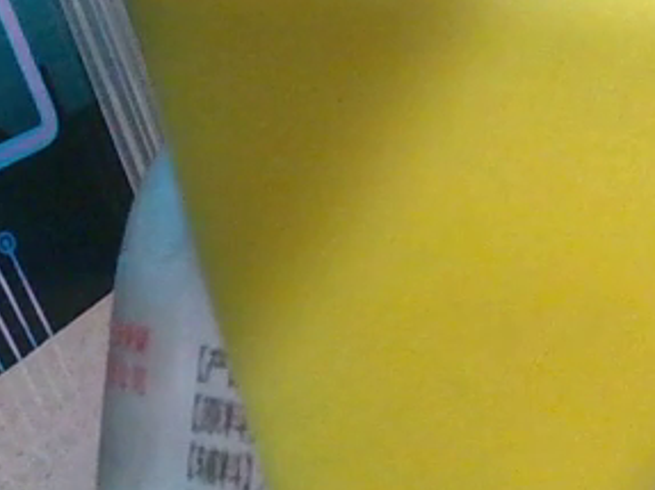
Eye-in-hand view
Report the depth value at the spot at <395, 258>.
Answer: 1.4 in
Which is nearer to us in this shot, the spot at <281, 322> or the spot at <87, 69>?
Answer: the spot at <281, 322>
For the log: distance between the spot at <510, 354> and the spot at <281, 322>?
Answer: 0.4 in
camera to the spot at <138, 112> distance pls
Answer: 32.3 in
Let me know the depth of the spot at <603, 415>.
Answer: 1.5 in
